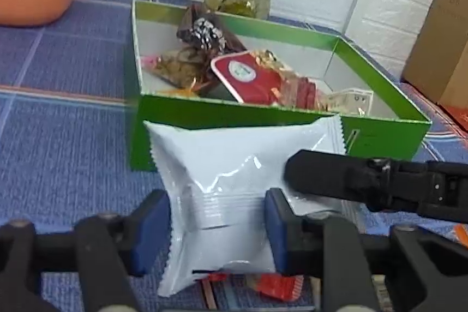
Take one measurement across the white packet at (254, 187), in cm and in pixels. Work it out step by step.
Actual size ≈ 5.9 cm
Edges: (250, 127), (261, 273)
Size in pixels = √((261 − 250)² + (273 − 127)²) = 146 px
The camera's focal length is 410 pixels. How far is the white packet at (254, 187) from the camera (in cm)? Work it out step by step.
Distance from the camera = focal length × actual size ÷ size in pixels = 410 × 5.9 ÷ 146 = 16.6 cm
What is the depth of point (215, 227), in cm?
14.3
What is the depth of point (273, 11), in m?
0.816
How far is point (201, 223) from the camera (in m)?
0.141
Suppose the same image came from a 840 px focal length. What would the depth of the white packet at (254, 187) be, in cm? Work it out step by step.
Distance from the camera = focal length × actual size ÷ size in pixels = 840 × 5.9 ÷ 146 = 33.9 cm
